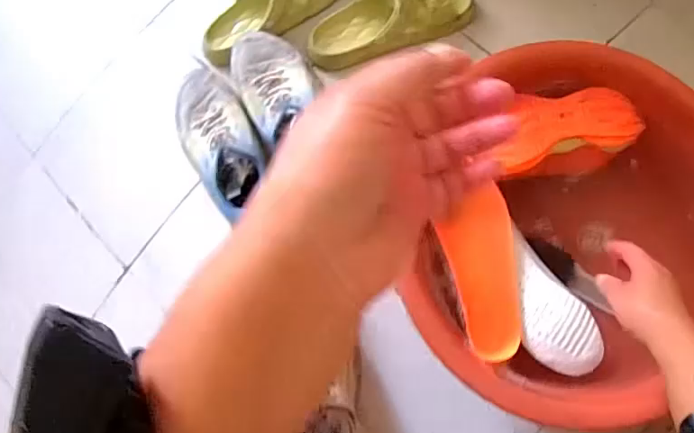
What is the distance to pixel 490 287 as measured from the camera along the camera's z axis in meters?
0.61

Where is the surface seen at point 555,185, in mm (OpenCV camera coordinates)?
(260, -45, 667)

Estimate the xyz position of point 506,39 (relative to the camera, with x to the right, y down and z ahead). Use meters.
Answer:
(0.241, -0.294, 0.839)

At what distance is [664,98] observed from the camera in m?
0.61

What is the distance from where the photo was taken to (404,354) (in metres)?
0.72

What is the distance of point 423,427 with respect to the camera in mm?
699

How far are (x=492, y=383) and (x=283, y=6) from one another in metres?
0.62

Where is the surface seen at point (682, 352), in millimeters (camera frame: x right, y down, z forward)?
(246, 95, 346)

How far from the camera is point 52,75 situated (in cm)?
90.3

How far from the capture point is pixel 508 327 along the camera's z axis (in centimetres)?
59.8

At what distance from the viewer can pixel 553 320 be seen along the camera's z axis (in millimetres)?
589

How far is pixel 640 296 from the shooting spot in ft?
1.33

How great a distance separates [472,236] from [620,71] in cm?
29.1

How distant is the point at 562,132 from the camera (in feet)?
2.08
